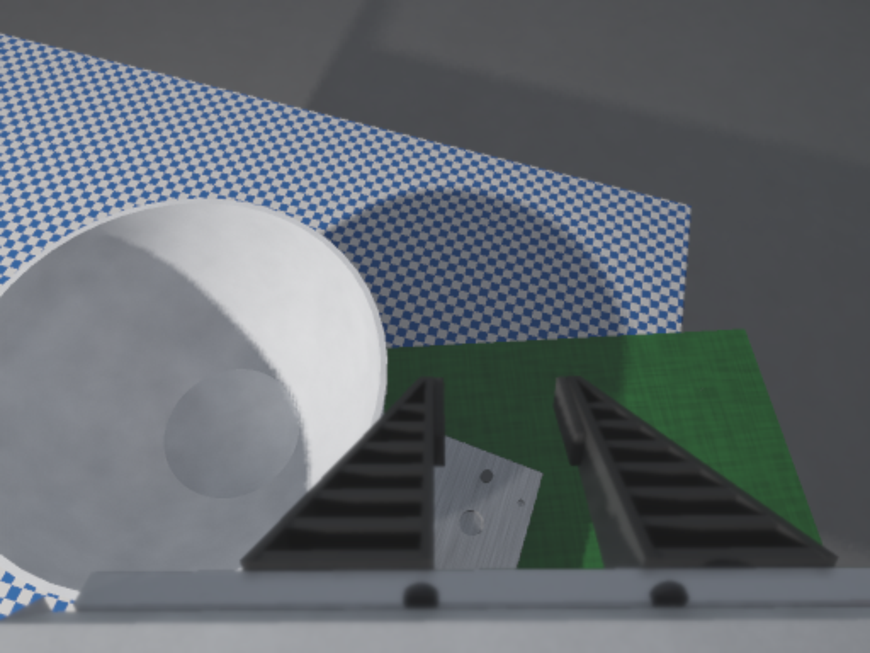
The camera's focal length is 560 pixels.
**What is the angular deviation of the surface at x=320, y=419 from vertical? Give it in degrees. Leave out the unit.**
48

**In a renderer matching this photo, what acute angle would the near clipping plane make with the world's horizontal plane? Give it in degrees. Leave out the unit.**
26

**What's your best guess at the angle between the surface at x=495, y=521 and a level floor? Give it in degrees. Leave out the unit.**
0

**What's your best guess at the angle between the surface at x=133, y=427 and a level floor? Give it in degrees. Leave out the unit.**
40

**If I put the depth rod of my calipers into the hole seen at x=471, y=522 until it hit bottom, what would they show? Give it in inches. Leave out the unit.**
0.3

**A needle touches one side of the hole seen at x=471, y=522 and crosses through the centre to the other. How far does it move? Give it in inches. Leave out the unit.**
0.6

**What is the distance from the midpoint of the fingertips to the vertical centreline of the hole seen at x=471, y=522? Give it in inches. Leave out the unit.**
1.0

